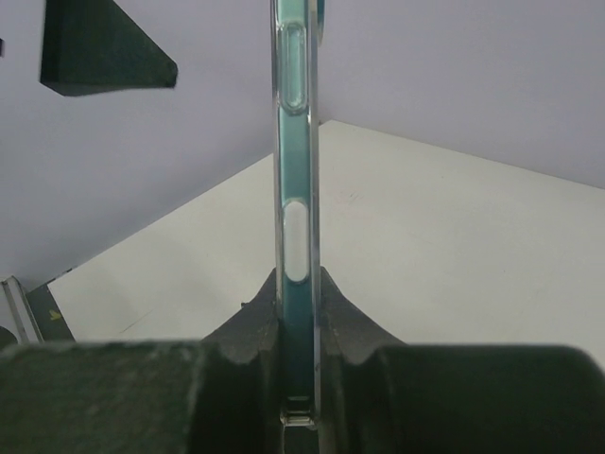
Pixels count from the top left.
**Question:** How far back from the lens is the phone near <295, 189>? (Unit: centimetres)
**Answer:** Approximately 9 centimetres

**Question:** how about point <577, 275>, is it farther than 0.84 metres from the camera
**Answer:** No

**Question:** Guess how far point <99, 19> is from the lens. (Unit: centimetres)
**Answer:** Approximately 19 centimetres

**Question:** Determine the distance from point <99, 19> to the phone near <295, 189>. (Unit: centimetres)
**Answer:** Approximately 18 centimetres

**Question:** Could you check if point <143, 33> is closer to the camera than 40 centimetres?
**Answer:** Yes

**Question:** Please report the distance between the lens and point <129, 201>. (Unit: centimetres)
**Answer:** Approximately 72 centimetres

